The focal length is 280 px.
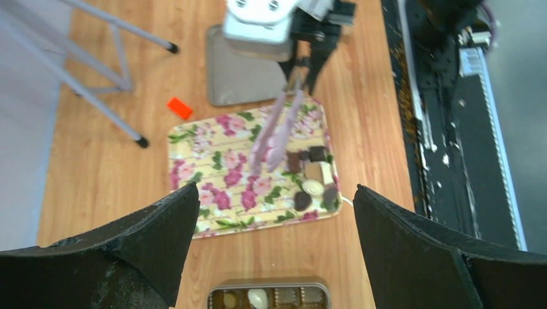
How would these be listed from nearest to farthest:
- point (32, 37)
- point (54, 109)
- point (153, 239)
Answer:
point (153, 239)
point (32, 37)
point (54, 109)

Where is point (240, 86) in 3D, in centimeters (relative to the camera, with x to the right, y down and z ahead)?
(-7.4, -13.9, 54.7)

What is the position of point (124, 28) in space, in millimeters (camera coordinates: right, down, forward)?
(-262, -220, 469)

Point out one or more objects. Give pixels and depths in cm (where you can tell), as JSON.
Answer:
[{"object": "metal tin", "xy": [270, 299]}, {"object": "small red block", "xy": [179, 107], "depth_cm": 54.7}]

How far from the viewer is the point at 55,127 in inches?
23.25

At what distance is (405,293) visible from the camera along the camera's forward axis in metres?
0.088

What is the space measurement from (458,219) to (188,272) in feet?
1.499

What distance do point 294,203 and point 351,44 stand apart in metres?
0.323

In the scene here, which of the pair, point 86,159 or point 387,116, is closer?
point 387,116

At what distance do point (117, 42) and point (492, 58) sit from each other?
0.653m

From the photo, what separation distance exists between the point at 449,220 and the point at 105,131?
66.0cm

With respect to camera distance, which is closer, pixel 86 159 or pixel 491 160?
pixel 491 160

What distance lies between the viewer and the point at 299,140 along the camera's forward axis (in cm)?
50.3

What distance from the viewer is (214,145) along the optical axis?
20.64 inches

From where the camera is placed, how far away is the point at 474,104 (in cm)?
47.4

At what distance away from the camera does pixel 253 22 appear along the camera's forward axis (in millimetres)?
162

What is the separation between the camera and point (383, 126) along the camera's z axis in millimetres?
491

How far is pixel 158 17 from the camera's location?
620 millimetres
